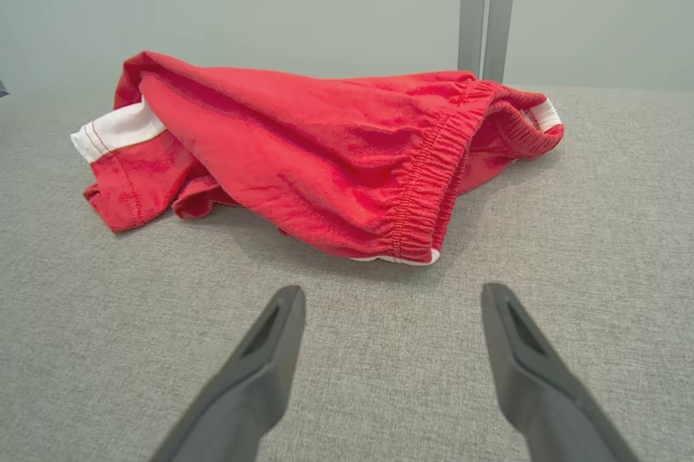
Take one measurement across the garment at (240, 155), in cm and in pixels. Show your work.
Real size ≈ 27.5 cm
Edge pixels: (75, 145), (499, 171)
Apparent size = √((499 - 75)² + (171 - 145)²) = 425 px
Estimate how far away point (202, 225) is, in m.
0.271
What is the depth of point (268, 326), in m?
0.093
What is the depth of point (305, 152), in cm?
22.3
